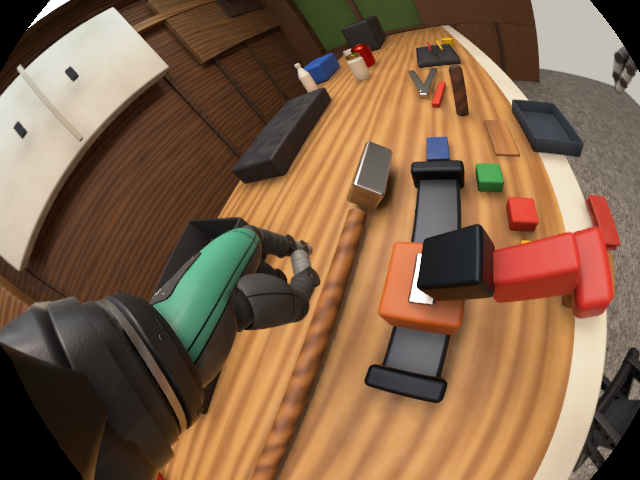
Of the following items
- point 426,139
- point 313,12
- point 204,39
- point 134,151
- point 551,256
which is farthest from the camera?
point 313,12

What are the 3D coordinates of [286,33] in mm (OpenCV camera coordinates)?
(-469, -2890, 2045)

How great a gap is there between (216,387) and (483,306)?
0.522 metres

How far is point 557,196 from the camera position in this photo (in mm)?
216

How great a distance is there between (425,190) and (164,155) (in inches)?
69.43

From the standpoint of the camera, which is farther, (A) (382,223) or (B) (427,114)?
(B) (427,114)

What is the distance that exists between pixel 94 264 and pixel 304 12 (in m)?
3.817

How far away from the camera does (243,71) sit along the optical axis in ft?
5.688

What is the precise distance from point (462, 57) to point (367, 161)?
932 millimetres

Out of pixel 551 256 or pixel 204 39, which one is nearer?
pixel 551 256

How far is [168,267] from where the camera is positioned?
1.746ft

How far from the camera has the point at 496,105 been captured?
0.379m

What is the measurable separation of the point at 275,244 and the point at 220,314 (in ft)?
0.282

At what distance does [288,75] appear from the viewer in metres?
2.282

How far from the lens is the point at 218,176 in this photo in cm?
172.5

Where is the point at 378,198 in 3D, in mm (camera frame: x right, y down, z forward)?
(101, -72, 363)

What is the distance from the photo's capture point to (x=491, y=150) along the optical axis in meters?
0.333

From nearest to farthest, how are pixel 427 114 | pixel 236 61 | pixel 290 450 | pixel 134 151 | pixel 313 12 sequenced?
pixel 290 450 → pixel 427 114 → pixel 134 151 → pixel 236 61 → pixel 313 12

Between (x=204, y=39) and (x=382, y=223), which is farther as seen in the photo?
(x=204, y=39)

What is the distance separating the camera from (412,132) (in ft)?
1.558

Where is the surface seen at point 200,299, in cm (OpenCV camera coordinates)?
(-4.6, 2.3, 7.3)

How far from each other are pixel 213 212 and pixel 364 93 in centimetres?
152.1

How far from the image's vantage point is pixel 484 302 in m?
0.231
